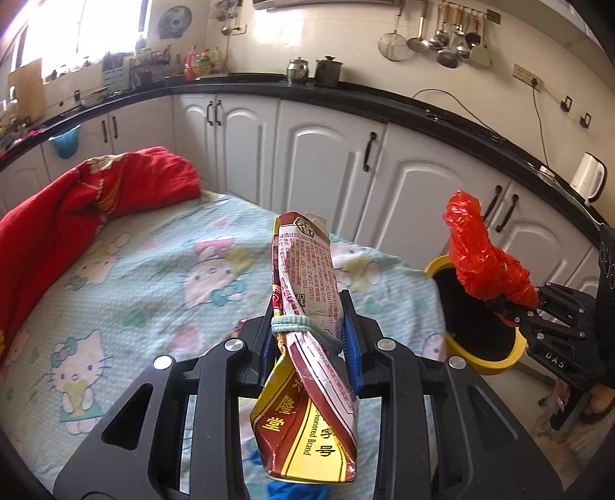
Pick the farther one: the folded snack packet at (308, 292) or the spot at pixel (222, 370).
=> the folded snack packet at (308, 292)
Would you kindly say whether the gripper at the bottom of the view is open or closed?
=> Closed around a packet
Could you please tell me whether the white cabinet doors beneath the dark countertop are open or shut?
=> The white cabinet doors are shut.
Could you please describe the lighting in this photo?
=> Bright, with daylight from a window
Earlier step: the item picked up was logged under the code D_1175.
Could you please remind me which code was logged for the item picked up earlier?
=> The item was logged under the code D_1175.
